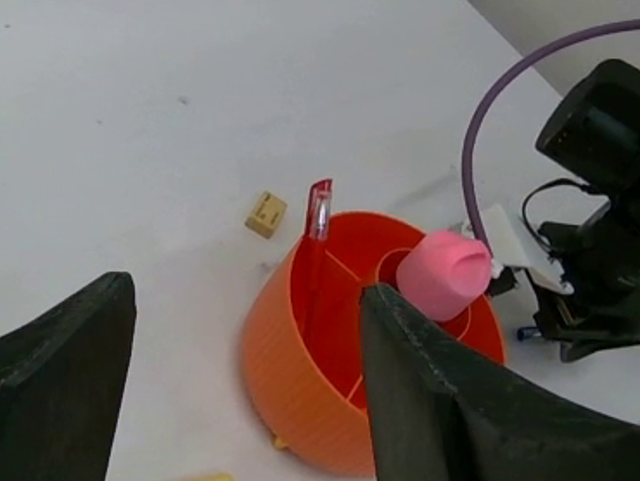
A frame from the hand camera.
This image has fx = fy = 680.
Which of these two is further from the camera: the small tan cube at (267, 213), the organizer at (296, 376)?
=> small tan cube
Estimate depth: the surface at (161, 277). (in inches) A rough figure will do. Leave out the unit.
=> 18
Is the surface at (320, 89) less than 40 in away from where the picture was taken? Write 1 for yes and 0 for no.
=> 1
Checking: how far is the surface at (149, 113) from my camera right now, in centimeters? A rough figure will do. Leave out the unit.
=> 53
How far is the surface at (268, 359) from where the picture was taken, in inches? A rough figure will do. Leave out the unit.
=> 15
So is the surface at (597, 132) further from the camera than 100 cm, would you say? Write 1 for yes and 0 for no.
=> 0
